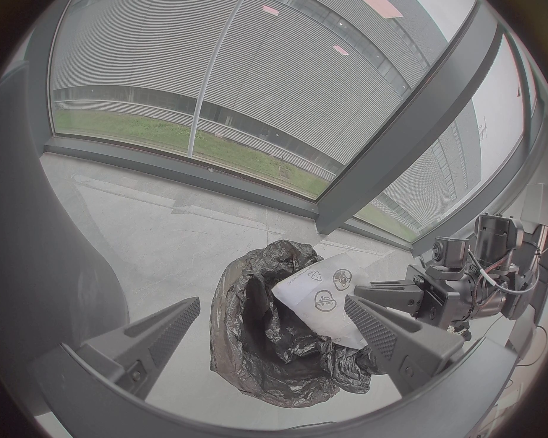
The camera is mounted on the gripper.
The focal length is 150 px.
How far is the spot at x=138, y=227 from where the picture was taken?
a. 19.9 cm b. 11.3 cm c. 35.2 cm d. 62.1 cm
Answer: c
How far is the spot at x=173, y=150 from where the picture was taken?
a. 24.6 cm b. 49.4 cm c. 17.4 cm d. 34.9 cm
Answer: b
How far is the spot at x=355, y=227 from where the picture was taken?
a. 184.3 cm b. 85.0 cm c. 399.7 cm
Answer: b
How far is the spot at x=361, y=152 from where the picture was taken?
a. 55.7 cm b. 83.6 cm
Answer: a
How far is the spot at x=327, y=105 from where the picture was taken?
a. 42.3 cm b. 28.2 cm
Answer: a
